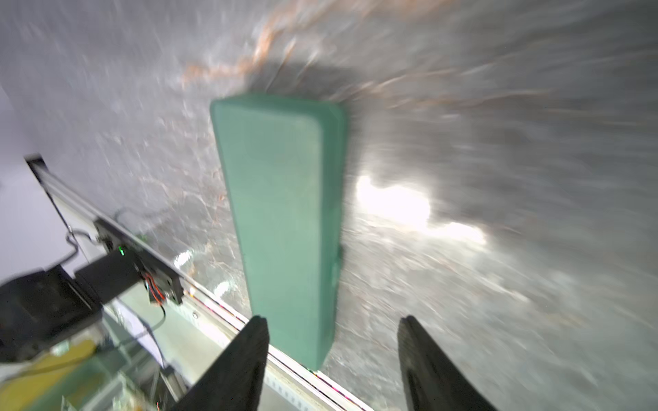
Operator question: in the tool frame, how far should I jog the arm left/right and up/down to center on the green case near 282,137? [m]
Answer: Move 0.022m to the left and 0.065m up.
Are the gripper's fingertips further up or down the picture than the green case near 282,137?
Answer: The gripper's fingertips are further down in the picture.
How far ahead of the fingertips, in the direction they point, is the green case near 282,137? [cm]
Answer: The green case near 282,137 is 4.3cm ahead.
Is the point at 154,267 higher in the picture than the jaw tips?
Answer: Yes.
